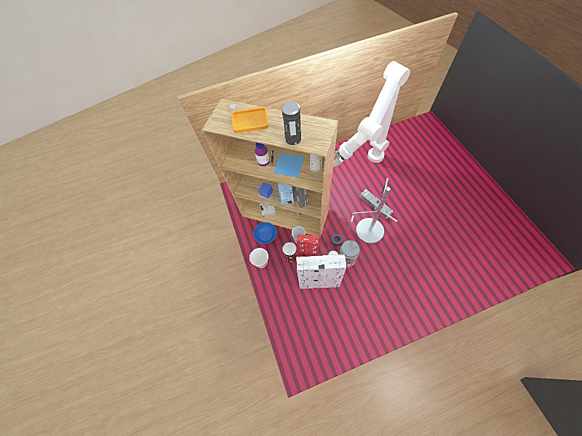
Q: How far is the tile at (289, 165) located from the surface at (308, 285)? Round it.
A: about 0.6 m
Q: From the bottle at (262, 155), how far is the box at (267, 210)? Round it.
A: about 0.5 m
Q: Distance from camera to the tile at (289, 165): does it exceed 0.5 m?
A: yes
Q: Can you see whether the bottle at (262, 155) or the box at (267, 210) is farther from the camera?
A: the box
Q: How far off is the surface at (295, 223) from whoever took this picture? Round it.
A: about 1.5 m
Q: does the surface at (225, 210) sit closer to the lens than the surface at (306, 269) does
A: no
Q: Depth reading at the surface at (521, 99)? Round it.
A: about 1.3 m
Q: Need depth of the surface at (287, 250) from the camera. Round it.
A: about 1.3 m
